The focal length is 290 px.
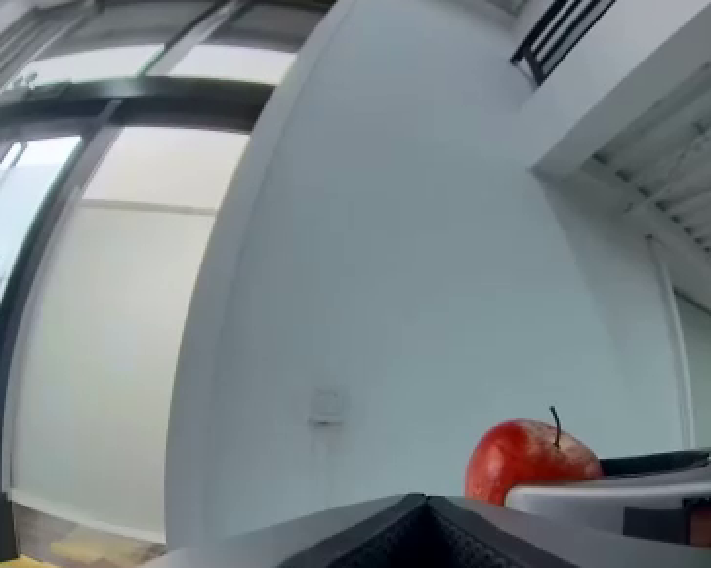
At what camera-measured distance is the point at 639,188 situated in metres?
1.384

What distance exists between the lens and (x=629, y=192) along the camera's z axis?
1.360m

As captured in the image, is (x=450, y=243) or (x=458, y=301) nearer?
(x=458, y=301)

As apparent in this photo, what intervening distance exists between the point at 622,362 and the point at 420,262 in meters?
1.036

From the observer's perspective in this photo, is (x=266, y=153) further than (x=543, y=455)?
Yes

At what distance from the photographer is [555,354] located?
86.6 centimetres

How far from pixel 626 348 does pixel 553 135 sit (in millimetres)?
1066

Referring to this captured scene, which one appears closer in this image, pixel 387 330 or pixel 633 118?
pixel 387 330

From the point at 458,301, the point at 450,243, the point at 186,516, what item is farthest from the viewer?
the point at 450,243

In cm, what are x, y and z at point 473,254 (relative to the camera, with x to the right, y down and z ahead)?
(39.2, -11.0, 95.4)

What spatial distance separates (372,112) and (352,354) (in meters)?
0.952

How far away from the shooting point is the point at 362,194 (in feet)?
3.135

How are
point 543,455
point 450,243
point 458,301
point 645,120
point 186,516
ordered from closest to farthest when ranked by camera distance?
point 543,455 < point 186,516 < point 458,301 < point 450,243 < point 645,120

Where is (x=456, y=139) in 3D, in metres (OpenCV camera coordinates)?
(0.400, -0.634, 1.196)

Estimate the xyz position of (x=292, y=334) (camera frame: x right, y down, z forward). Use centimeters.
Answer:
(-15.9, 12.2, 73.3)

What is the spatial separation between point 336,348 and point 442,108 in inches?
46.97

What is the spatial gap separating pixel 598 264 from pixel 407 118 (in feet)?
3.604

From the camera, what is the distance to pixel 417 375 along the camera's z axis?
2.436ft

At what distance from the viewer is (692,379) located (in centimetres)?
129.0

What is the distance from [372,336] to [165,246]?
2.978 feet

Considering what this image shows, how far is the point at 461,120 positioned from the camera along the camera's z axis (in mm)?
1273

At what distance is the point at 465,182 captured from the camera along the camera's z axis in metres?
1.094

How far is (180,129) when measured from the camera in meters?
1.407
